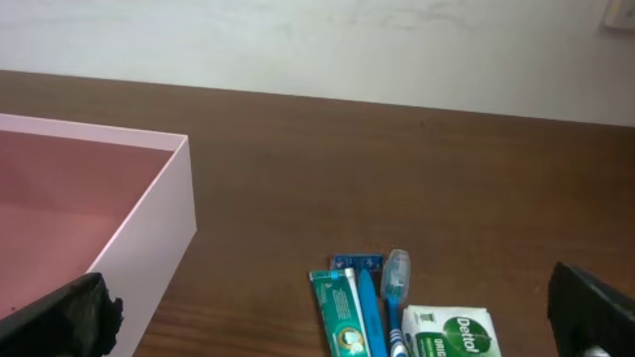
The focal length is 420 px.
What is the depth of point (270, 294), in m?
0.307
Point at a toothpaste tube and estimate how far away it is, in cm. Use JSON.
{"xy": [334, 283], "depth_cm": 30.6}
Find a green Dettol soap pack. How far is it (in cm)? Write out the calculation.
Pixel: (449, 331)
Edges: (407, 340), (496, 340)
Size in pixels = 496 - 407 = 89 px
Physical size ~ 5.2 cm
Distance = focal length * physical size / size in pixels = 420 * 5.2 / 89 = 24.5 cm
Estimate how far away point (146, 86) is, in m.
0.630
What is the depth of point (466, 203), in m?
0.426
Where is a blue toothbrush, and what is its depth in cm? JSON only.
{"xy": [398, 266], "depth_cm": 30.6}
